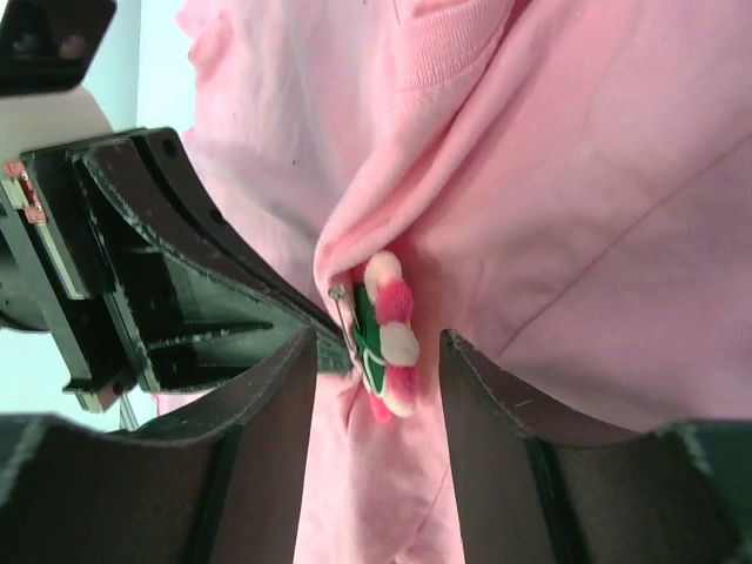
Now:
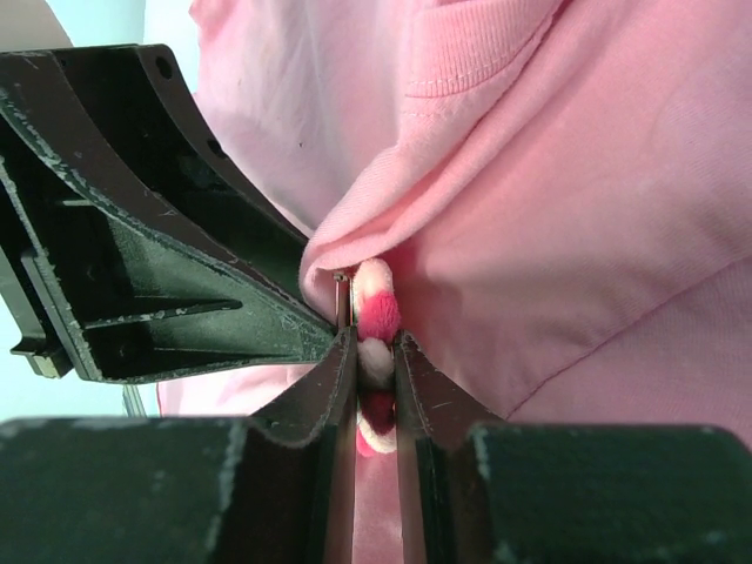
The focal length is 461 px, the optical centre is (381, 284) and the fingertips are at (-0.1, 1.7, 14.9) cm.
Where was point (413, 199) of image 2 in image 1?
[409, 188]
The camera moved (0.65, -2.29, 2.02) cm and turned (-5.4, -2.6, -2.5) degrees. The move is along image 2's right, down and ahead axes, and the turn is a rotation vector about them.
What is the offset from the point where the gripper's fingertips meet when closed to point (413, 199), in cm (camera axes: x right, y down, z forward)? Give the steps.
Same point in image 1: (409, 188)
Lens distortion: small
Without the rotation = (409, 188) rotated by (5.4, 2.6, 2.5) degrees = (436, 143)
Shift in y = 143 - 199 = -56 px
Pixels from centre = 143 - 284 = -141 px
Depth = (focal length · move down - pixels from centre · move ahead) / shift = (461 · (-2.29) - (-141) · 2.02) / (-56) = (-1055.69 - (-284.82)) / (-56) = -770.87 / (-56) = 13.8 cm
Right of the camera = (x - centre x) · depth / focal length = (413 - 381) · 13.8 / 461 = 1.0 cm
Down from the camera = (y - centre y) · depth / focal length = (199 - 284) · 13.8 / 461 = -2.5 cm
Offset = (right, down, depth) - fingertips = (1.0, -2.5, 13.8) - (-0.1, 1.7, 14.9) = (1.1, -4.2, -1.1) cm
Between the fingers? no
